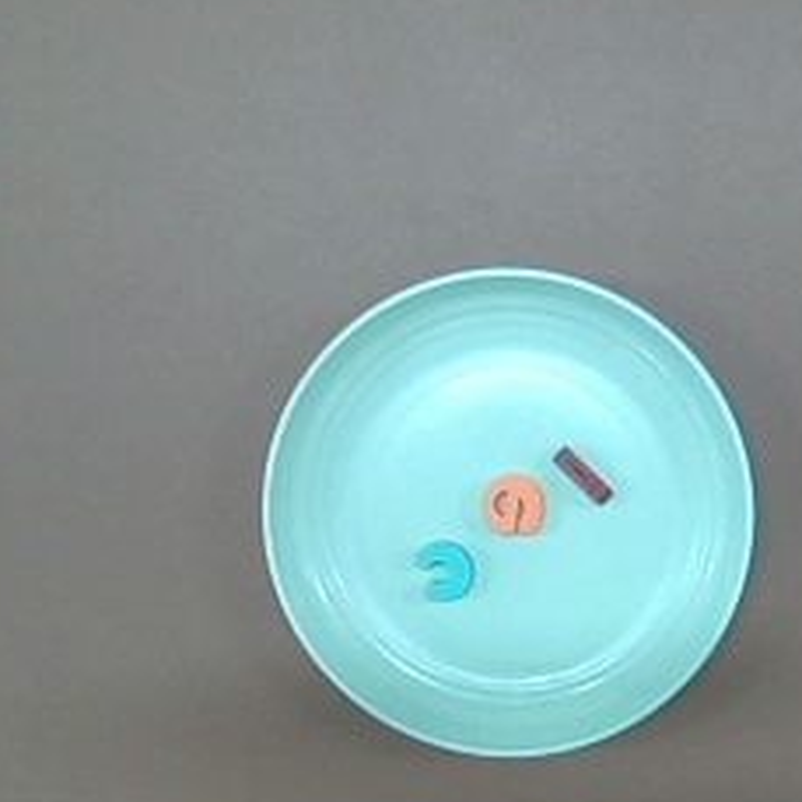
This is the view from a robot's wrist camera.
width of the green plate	0.196 metres.
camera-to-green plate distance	0.557 metres.
